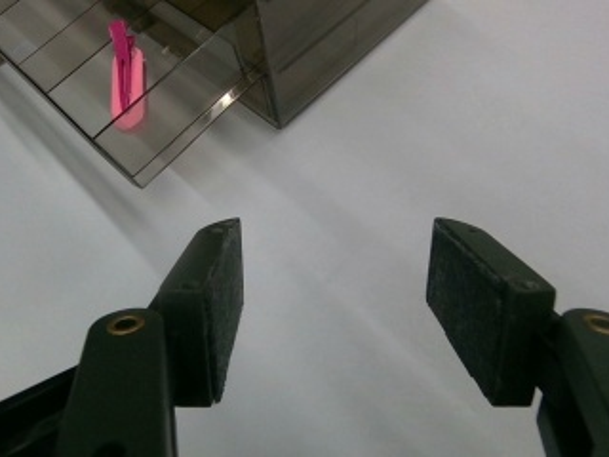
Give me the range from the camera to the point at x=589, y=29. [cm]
Approx. 22.0 cm
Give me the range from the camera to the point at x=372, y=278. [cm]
Approx. 17.1 cm
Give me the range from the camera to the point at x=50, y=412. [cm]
Approx. 6.2 cm
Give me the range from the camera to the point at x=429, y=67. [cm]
Approx. 21.8 cm
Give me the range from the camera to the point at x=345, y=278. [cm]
Approx. 17.2 cm
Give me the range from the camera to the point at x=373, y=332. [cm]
Approx. 16.2 cm
